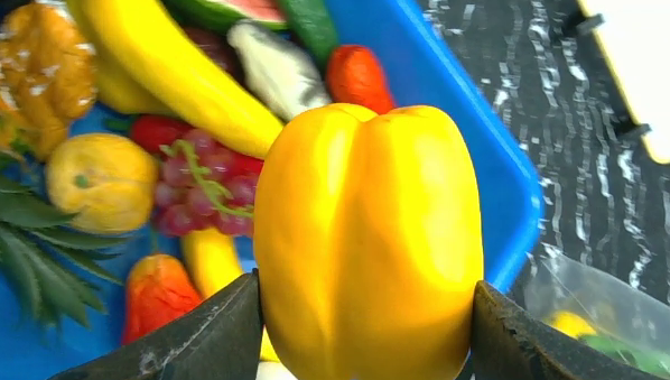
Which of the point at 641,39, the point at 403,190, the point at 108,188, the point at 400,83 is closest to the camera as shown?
the point at 403,190

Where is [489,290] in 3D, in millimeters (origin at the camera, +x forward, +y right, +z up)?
(122, 40, -26)

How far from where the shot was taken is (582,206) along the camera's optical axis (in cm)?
54.7

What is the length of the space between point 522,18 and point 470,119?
0.283m

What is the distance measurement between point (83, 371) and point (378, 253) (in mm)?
65

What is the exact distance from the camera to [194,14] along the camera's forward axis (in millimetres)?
294

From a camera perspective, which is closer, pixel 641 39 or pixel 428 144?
pixel 428 144

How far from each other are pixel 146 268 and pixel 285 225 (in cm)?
19.6

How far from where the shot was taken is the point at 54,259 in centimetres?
27.6

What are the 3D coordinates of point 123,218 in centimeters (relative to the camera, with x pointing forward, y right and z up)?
(27.7, -11.6, -1.6)

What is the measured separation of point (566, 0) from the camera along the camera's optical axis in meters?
0.573

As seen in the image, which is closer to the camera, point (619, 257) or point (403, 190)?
point (403, 190)

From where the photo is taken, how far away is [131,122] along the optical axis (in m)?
0.309

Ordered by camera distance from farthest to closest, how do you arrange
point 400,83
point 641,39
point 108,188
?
point 641,39
point 400,83
point 108,188

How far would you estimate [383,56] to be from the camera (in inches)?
12.65

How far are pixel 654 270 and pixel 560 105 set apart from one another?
0.268 metres

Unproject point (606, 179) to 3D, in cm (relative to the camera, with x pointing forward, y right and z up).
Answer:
(57.3, 33.6, 1.3)

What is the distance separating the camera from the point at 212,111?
28.1cm

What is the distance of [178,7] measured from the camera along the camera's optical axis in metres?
0.292

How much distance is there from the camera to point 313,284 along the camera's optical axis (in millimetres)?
122

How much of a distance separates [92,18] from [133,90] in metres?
0.041

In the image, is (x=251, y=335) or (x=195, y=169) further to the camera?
(x=195, y=169)

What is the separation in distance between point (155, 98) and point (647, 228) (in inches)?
24.10
